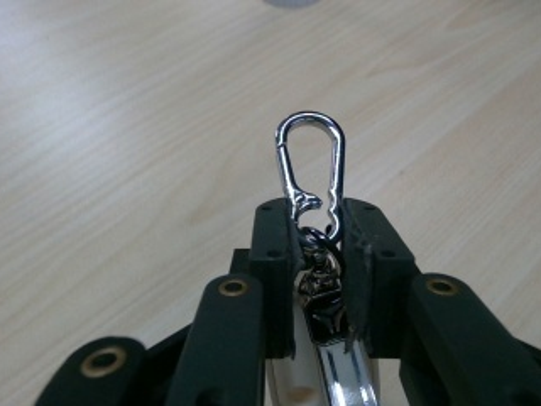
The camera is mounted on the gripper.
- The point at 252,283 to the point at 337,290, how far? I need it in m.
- The point at 252,283 and the point at 337,290 sit about 0.031 m from each other.
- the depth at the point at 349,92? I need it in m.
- Seen from the camera, the point at 349,92 lies at a depth of 0.245 m.
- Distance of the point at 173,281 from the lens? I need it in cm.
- The camera sees the point at 173,281 at a depth of 18.5 cm.
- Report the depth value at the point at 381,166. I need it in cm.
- The estimated depth of the point at 381,166 from the camera is 21.1 cm.
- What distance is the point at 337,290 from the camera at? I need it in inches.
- The point at 337,290 is at a depth of 3.7 in.
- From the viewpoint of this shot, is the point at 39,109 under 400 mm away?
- yes
